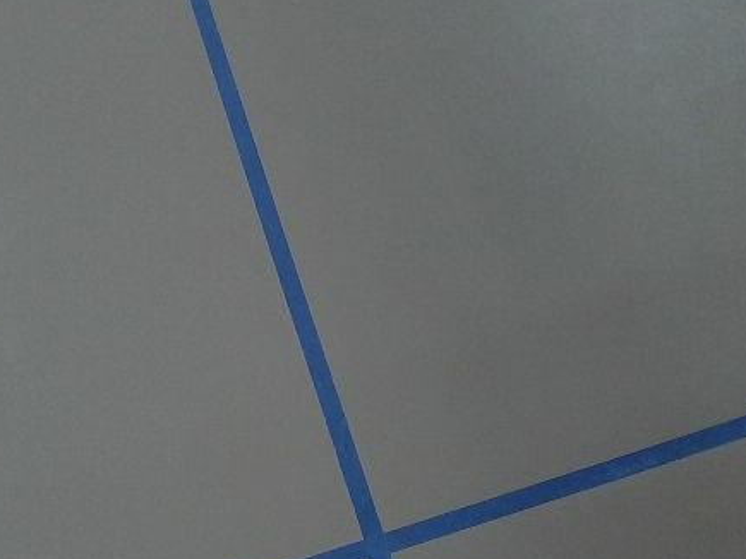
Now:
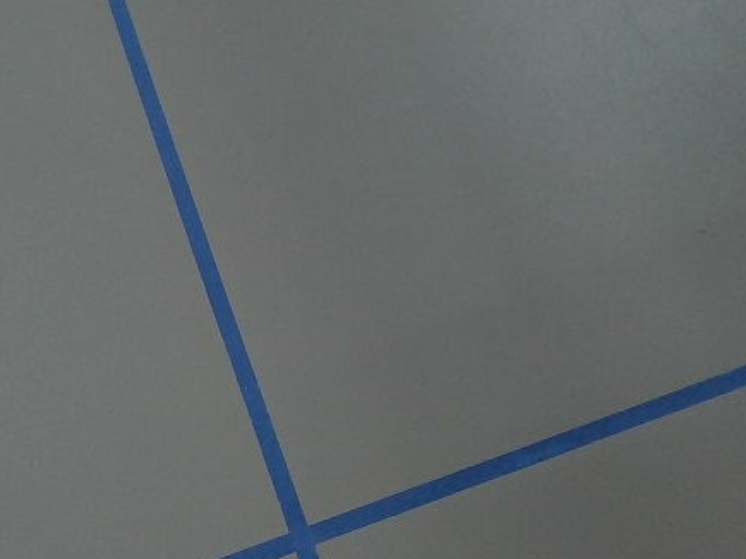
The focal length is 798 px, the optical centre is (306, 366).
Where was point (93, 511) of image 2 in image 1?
[157, 509]
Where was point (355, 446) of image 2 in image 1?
[435, 450]
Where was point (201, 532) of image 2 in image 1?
[270, 535]
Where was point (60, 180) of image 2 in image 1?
[126, 157]
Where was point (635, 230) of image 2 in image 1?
[742, 228]
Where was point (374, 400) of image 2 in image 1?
[456, 402]
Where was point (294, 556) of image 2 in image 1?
out of view
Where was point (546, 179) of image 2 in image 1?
[646, 170]
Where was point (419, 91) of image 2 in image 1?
[511, 71]
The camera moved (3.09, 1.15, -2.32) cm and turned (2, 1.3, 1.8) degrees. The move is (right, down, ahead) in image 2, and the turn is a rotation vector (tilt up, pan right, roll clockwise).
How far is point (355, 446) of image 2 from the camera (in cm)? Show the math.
Match in image 1: (435, 450)
Lens distortion: small
Corrected for the turn = (435, 450) rotated by (-2, -1.3, -1.8) degrees = (420, 474)
Parallax in x = 420 − 355 = 65 px
Pixels from centre = 420 − 306 = 114 px
Depth = (focal length × move right − pixels from centre × move ahead) ÷ parallax = (798 × 3.09 − 114 × (-2.32)) ÷ 65 = (2465.82 − (-264.48)) ÷ 65 = 2730.3 ÷ 65 = 42.0 cm
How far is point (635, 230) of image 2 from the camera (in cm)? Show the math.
Match in image 1: (742, 228)
Lens distortion: small
Corrected for the turn = (742, 228) rotated by (-2, -1.3, -1.8) degrees = (712, 245)
Parallax in x = 712 − 635 = 77 px
Pixels from centre = 712 − 306 = 406 px
Depth = (focal length × move right − pixels from centre × move ahead) ÷ parallax = (798 × 3.09 − 406 × (-2.32)) ÷ 77 = (2465.82 − (-941.92)) ÷ 77 = 3407.74 ÷ 77 = 44.3 cm
